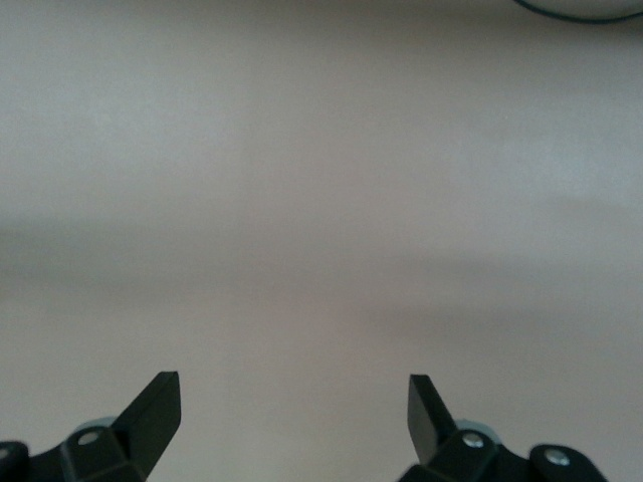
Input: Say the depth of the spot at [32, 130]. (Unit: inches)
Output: 20.4 in
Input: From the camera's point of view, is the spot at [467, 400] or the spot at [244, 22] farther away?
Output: the spot at [467, 400]
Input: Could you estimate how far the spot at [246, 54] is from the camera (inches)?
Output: 19.9 in
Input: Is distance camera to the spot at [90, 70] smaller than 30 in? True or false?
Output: true
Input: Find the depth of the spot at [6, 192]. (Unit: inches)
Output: 21.0 in
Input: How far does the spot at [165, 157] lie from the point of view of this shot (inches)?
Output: 20.8 in
